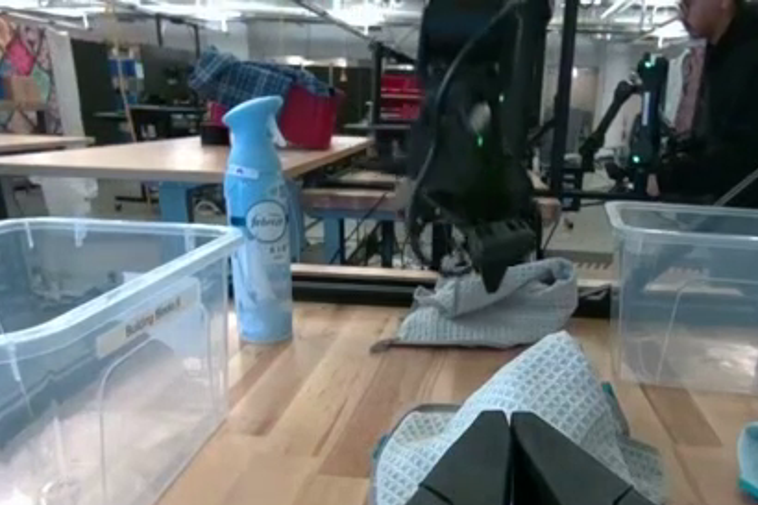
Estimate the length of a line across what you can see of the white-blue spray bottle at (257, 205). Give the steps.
Actual size ~ 24.0 cm
Edges: (249, 100), (268, 341)
Size in the image = sqrt((268 - 249)**2 + (341 - 100)**2) = 242 px
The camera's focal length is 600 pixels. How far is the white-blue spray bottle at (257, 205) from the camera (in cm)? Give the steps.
Distance from the camera = focal length * actual size / size in the image = 600 * 24.0 / 242 = 59.5 cm
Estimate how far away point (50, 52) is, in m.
4.180
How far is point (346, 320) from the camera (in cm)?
71.3
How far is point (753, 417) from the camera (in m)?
0.524
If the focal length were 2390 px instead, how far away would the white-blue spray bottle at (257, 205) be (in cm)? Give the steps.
Distance from the camera = focal length * actual size / size in the image = 2390 * 24.0 / 242 = 237.0 cm
